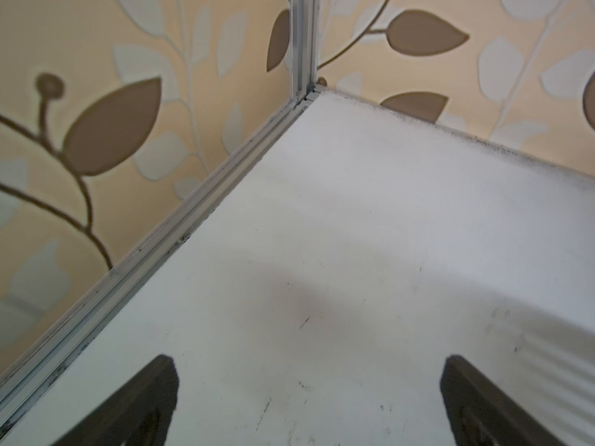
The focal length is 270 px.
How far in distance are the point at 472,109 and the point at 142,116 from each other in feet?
1.45

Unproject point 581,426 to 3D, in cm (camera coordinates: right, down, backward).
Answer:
(21.1, 14.1, -19.3)

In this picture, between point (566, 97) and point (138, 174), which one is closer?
point (138, 174)

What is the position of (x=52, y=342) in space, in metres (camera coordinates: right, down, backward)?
(-0.220, 0.100, -0.258)

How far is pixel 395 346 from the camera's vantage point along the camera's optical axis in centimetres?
22.6

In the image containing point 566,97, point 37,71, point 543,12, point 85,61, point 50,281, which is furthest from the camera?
point 566,97

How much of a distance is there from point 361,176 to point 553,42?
271mm

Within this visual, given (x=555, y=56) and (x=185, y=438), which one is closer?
(x=185, y=438)

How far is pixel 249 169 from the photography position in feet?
1.14

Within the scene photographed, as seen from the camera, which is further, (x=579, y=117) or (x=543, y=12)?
(x=579, y=117)

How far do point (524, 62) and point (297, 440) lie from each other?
0.47 m

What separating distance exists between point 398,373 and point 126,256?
0.30 metres

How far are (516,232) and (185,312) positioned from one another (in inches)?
13.88

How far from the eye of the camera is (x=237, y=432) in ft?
0.64

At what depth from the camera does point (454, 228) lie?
11.66 inches

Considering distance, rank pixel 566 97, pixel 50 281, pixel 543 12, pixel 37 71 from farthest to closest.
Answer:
1. pixel 566 97
2. pixel 543 12
3. pixel 50 281
4. pixel 37 71

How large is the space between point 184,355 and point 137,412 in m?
0.16

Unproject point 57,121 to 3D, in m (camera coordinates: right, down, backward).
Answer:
(-0.182, -0.073, -0.214)

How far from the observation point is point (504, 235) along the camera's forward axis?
0.29 m

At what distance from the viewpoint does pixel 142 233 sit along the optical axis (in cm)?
32.6

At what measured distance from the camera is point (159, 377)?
0.09 m

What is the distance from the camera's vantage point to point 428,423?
0.643ft

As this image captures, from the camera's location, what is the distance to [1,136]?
19.1cm
